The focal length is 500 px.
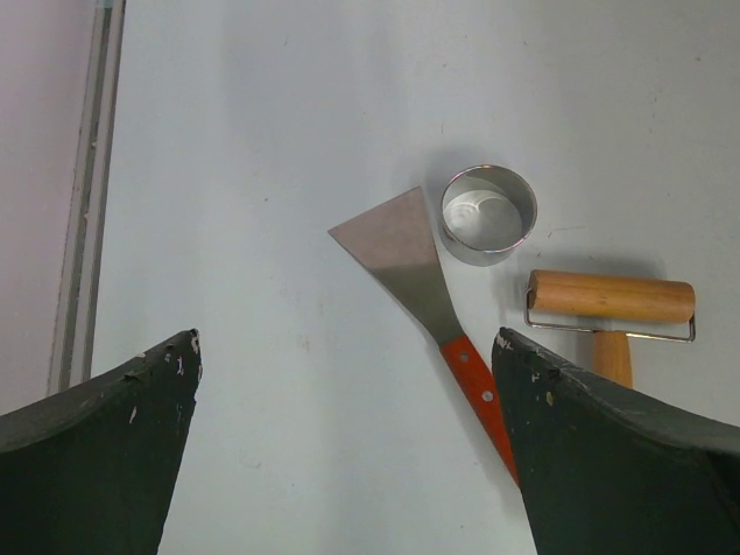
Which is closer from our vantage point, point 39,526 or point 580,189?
point 39,526

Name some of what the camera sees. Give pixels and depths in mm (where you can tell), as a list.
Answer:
- wooden roller [610,299]: 351 mm
- red handle [474,379]: 351 mm
- shiny metal ring cutter [487,213]

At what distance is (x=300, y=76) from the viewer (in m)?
0.453

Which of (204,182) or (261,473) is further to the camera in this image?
(204,182)

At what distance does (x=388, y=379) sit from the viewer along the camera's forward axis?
366mm

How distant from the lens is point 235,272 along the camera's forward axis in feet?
1.307

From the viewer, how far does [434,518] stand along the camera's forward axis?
337 millimetres

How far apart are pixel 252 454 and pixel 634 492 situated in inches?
12.58

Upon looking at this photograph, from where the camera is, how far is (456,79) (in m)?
0.443

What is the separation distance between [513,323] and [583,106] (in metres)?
0.199

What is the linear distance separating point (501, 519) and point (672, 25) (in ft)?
1.433

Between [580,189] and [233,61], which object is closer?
[580,189]

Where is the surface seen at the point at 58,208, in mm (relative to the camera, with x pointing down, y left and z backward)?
(-65, 292, -455)

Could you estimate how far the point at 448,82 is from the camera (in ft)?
1.452

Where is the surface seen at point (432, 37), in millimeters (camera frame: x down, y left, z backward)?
(-218, -57, -458)

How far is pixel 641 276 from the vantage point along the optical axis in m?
0.380

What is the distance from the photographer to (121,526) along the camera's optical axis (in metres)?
0.096

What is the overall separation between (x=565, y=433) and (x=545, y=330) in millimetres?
288
